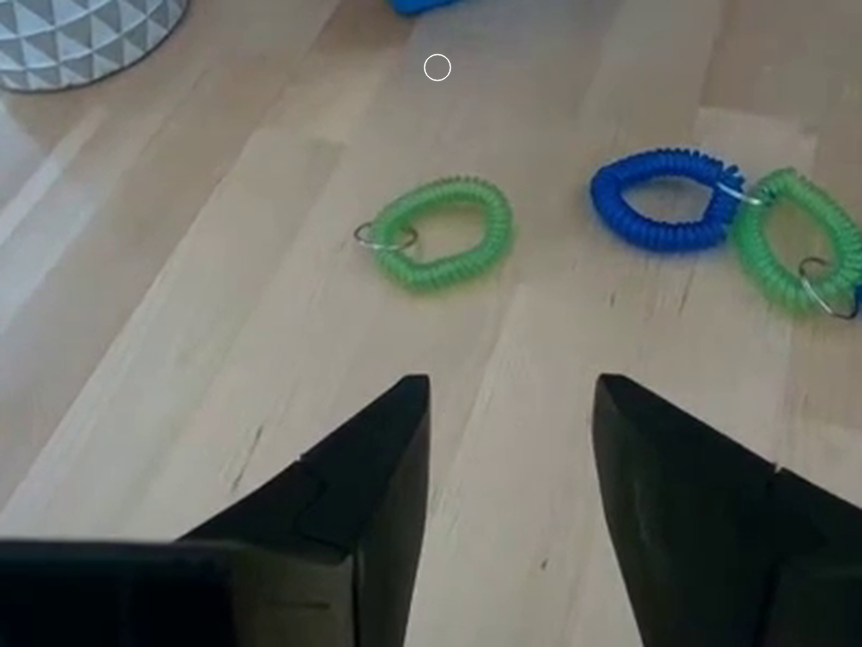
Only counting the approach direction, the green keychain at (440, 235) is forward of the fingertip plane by one hundred seventy-three millimetres.
